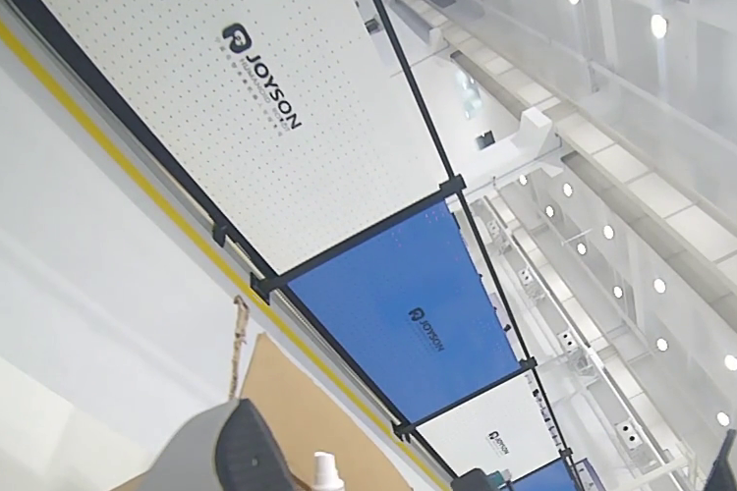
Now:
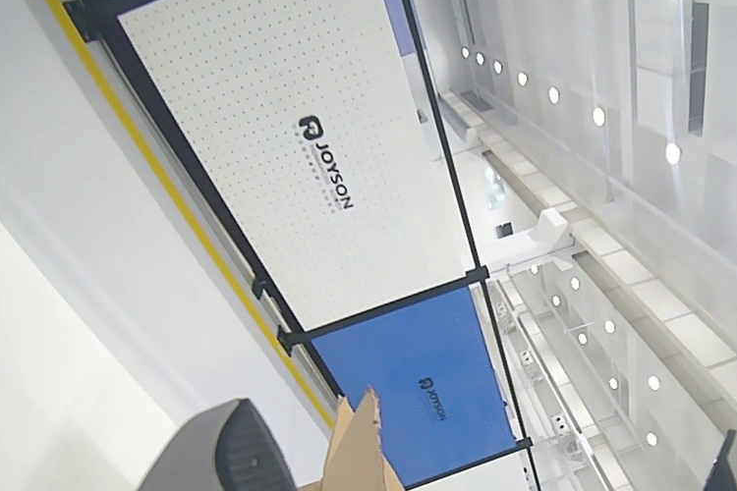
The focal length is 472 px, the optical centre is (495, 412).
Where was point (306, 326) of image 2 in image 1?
[279, 269]
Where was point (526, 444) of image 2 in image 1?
[530, 364]
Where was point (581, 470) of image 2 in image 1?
[593, 384]
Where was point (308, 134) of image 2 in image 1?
[234, 46]
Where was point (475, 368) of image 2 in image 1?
[465, 291]
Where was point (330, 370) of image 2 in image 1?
[313, 313]
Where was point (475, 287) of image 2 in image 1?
[453, 203]
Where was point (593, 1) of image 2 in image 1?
out of view
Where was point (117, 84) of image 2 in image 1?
[18, 27]
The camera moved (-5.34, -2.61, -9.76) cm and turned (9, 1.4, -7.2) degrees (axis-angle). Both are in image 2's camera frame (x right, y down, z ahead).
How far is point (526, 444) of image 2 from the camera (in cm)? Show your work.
In image 1: (530, 364)
Lens distortion: small
Corrected for the turn = (530, 364) rotated by (-9, -1.4, 7.2) degrees = (519, 442)
Disparity in x = 519 - 526 = -7 px, too small to triangulate
Estimated depth ≈ 358.0 cm
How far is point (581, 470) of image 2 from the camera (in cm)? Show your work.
In image 1: (593, 384)
Lens distortion: small
Corrected for the turn = (593, 384) rotated by (-9, -1.4, 7.2) degrees = (580, 470)
Disparity in x = 580 - 581 = -1 px, too small to triangulate
Estimated depth ≈ 962.8 cm
